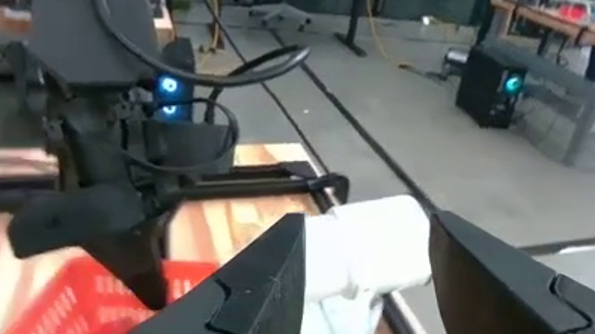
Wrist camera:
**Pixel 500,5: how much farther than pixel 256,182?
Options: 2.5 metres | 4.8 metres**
2.5 metres

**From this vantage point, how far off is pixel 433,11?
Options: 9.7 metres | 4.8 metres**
4.8 metres

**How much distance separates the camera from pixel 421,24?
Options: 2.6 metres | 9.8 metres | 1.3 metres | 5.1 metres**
5.1 metres

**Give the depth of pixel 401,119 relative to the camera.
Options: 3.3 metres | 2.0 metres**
3.3 metres

